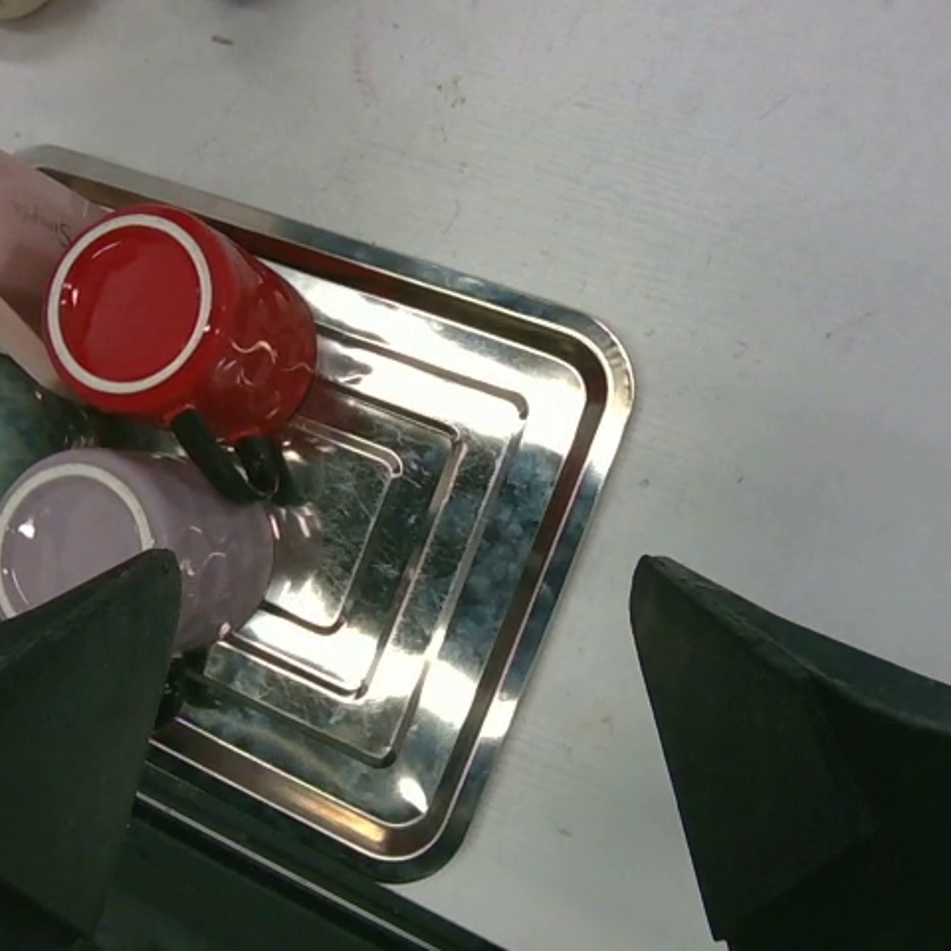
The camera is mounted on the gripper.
Q: If you stood beside the camera facing the same way as the lens, which side is the red mug on, right or left? Answer in JSON.
A: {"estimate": "left"}
Q: To keep the red mug in the shot while discarding one half, right or left, which half goes? Answer in JSON.
A: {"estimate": "right"}
